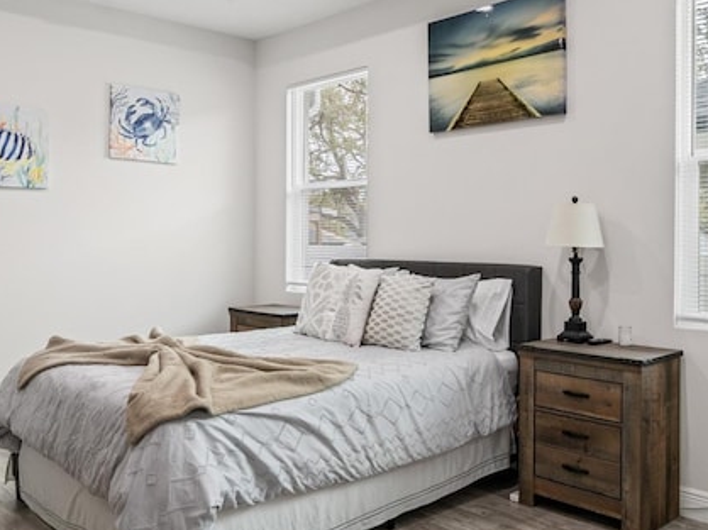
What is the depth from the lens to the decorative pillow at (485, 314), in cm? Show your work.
Opposite edges: (491, 278), (487, 348)
True span across the view ≈ 36.2 cm
Span in pixels = sqrt((491 - 487)^2 + (348 - 278)^2) = 70 px
Focal length ≈ 700 px
Depth = focal length * true span / span in pixels = 700 * 36.2 / 70 = 362.0 cm
